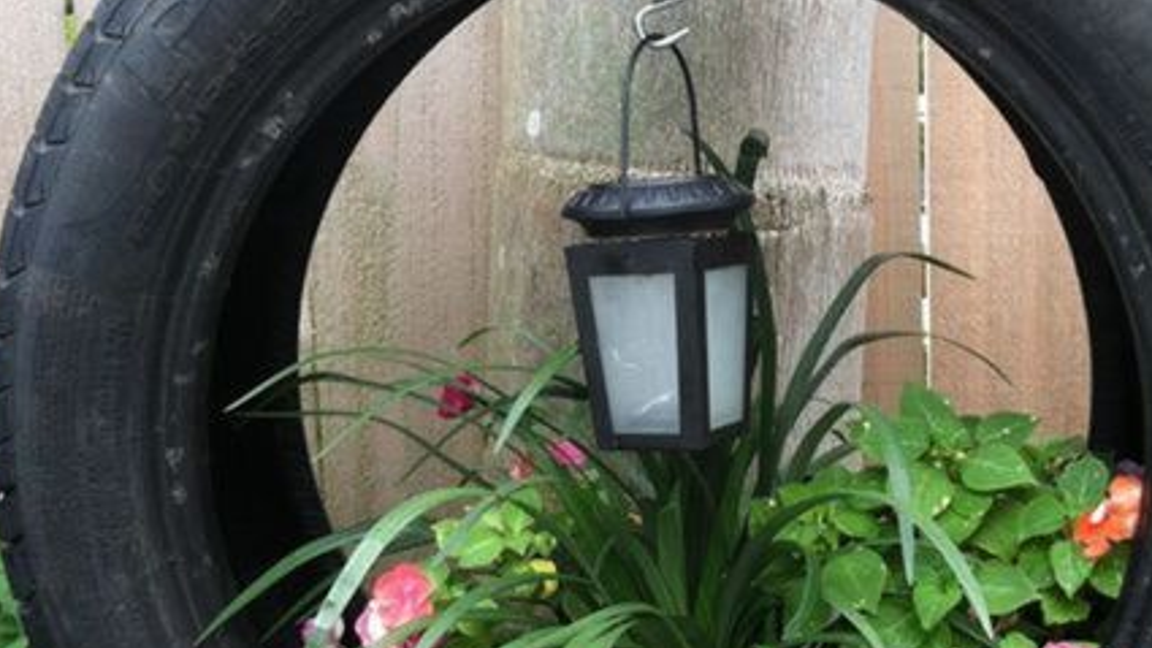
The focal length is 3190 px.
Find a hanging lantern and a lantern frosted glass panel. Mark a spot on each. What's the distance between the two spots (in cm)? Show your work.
Hanging lantern: at (662, 294), depth ≈ 145.4 cm
Lantern frosted glass panel: at (727, 342), depth ≈ 148.5 cm
Difference across the image ≈ 3.7 cm
Depth difference = 148.5 - 145.4 = 3.1 cm
Distance = √(difference across the image² + depth difference²) = √(3.7² + 3.1²) = 4.8 cm
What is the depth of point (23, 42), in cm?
188.8
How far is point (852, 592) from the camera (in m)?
1.533
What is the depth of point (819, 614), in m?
1.559
